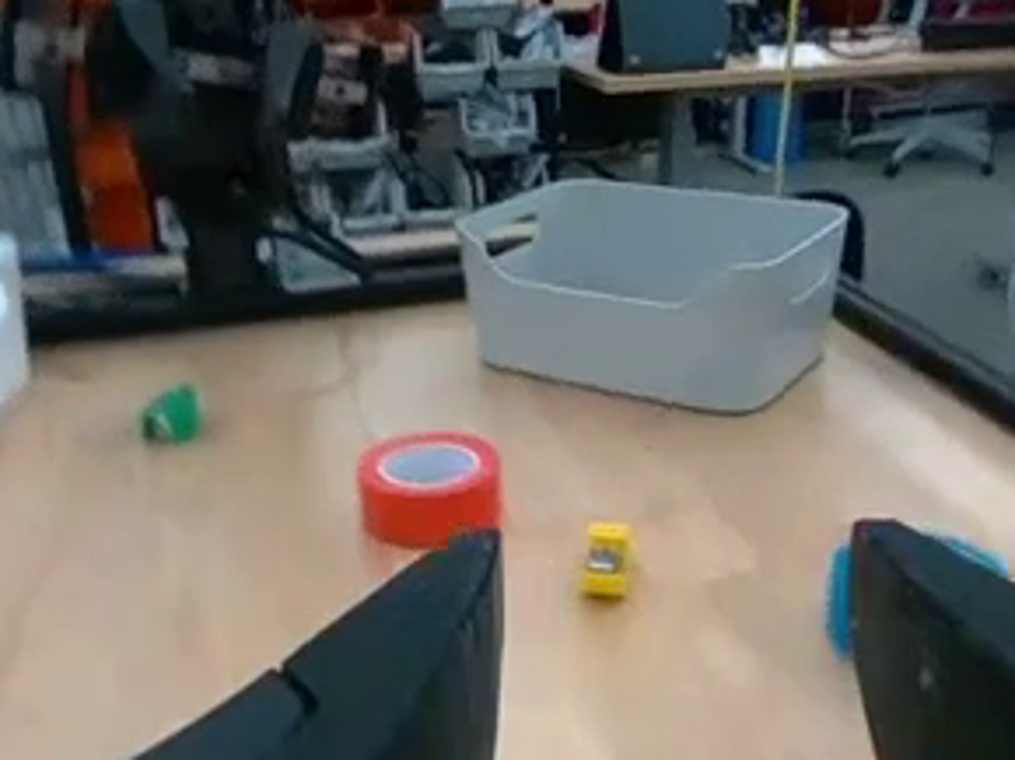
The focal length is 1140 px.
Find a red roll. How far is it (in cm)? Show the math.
Position in the image: (425, 471)
Opposite edges: (362, 490), (498, 490)
Span in the image = 498 − 362 = 136 px
Real span ≈ 5.7 cm
Distance = focal length × real span ÷ span in the image = 1140 × 5.7 ÷ 136 = 47.8 cm
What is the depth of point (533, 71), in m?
2.38
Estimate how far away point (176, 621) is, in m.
0.43
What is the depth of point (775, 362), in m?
0.58
